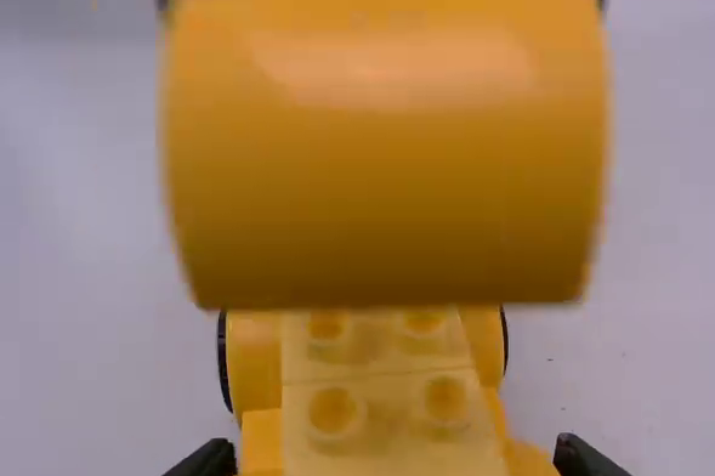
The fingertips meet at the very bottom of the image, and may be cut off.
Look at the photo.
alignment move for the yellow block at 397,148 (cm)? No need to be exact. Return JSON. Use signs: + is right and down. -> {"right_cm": 0, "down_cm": -7}
